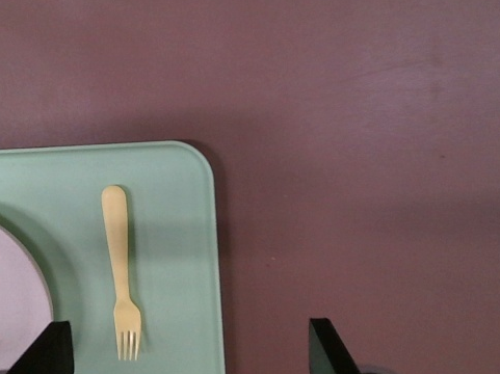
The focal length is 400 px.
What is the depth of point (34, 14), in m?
0.338
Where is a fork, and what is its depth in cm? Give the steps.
Location: (114, 203)
Opposite edges: (113, 186), (131, 359)
Span in pixels = sqrt((131 - 113)^2 + (359 - 186)^2) = 174 px
Physical span: about 16.4 cm
Depth = focal length * physical span / span in pixels = 400 * 16.4 / 174 = 37.7 cm
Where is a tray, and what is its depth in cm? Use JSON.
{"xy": [41, 192], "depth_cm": 36.2}
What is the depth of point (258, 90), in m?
0.322
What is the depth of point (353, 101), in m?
0.313
